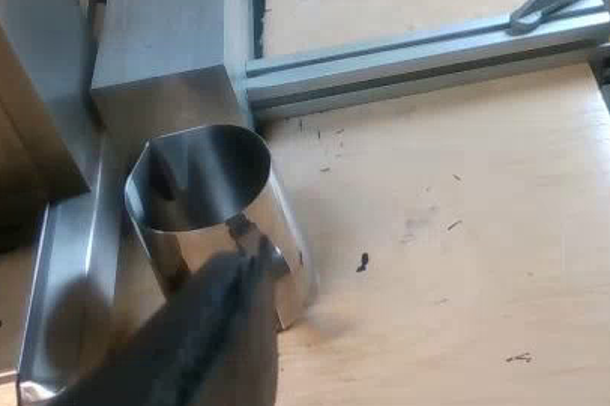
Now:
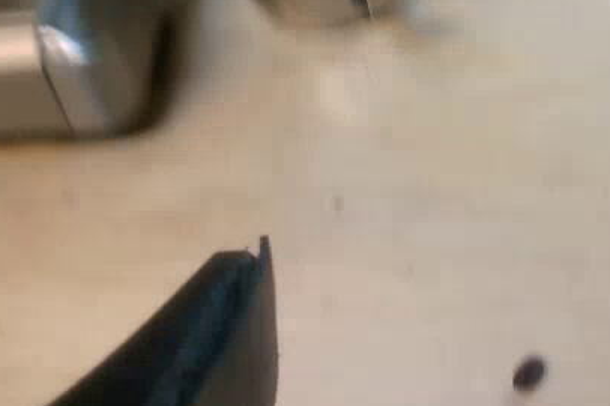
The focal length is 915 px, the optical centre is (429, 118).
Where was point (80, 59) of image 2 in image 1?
[49, 394]
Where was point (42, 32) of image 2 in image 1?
[21, 387]
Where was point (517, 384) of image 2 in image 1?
out of view
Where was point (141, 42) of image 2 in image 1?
hidden
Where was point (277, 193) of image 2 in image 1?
out of view
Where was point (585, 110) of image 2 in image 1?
[460, 374]
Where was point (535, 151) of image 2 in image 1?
out of view
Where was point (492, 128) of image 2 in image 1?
[390, 401]
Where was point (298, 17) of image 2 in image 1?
hidden
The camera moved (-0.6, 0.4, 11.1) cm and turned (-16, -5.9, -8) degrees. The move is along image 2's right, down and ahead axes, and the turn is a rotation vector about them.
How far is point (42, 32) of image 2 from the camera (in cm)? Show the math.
Match in image 1: (21, 387)
Lens distortion: small
With the camera's turn undone = (21, 387) rotated by (16, 5.9, 8) degrees = (127, 71)
Disparity in x = 127 - 42 = 85 px
Pixels from centre = 127 - 429 = -302 px
Depth = (focal length * move right - pixels from centre * move ahead) / disparity = (915 * (-0.6) - (-302) * 11.1) / 85 = (-549 - (-3352.2)) / 85 = 2803.2 / 85 = 33.0 cm
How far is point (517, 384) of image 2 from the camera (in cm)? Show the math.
Match in image 1: out of view, so can't triangulate
Estimated depth: about 29.5 cm
